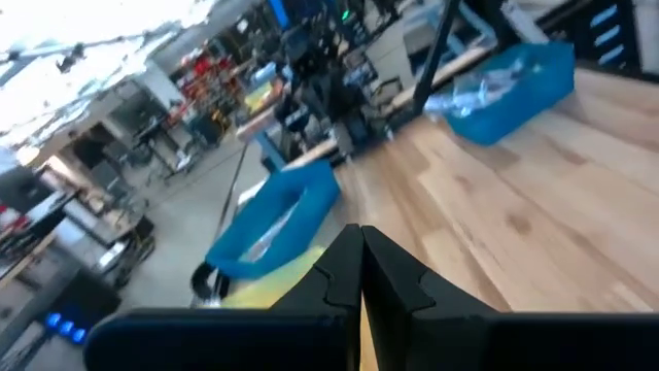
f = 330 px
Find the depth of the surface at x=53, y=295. 2.736 meters
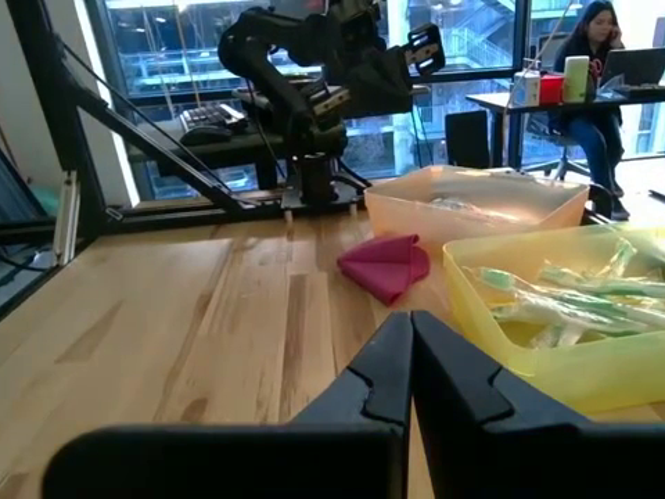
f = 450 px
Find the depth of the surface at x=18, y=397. 0.391 meters
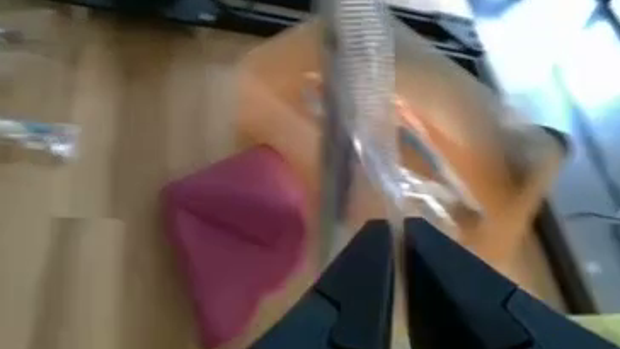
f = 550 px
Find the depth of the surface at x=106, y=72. 0.469 meters
